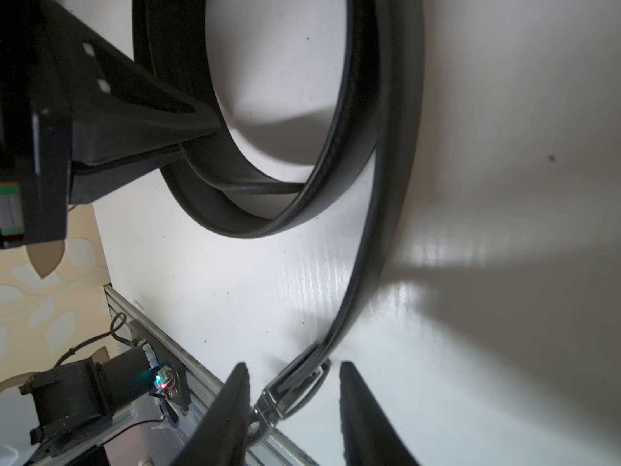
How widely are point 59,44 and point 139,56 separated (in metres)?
0.069

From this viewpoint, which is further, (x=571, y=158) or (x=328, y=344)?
(x=328, y=344)

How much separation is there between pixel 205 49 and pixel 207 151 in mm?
67

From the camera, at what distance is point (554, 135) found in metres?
0.080

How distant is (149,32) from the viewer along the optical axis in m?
0.148

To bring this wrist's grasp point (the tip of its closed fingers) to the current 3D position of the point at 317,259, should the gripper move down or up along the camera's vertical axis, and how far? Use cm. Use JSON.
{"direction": "up", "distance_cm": 3.6}

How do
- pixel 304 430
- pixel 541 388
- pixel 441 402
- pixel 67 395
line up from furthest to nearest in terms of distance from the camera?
pixel 67 395
pixel 304 430
pixel 441 402
pixel 541 388

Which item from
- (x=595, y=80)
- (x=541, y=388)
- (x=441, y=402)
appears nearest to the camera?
(x=595, y=80)

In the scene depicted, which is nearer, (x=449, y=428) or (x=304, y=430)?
(x=449, y=428)

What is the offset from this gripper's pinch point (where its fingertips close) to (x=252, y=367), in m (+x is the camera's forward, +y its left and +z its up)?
(0.112, 0.040, -0.051)

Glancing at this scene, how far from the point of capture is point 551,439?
0.098 metres

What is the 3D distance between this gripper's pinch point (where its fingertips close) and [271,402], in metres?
0.063

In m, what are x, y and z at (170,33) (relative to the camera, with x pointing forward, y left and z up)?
(0.152, 0.086, 0.114)

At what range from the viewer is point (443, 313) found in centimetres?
11.1

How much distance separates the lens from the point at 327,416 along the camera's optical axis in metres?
0.166

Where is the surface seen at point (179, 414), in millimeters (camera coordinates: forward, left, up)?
(368, 192, -247)

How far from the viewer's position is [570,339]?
89 millimetres

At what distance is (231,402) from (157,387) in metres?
0.390

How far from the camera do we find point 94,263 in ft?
1.905

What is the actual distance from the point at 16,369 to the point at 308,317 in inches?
30.89

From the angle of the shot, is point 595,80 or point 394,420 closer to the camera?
point 595,80

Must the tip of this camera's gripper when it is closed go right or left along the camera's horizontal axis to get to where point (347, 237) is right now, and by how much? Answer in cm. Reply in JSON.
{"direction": "right", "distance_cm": 2.5}

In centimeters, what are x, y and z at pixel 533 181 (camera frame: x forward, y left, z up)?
(8.5, -6.7, 1.5)

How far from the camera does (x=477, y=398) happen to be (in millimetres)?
110

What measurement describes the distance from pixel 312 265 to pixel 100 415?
0.372 meters

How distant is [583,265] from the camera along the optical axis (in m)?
0.083

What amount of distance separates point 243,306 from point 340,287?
0.091 m
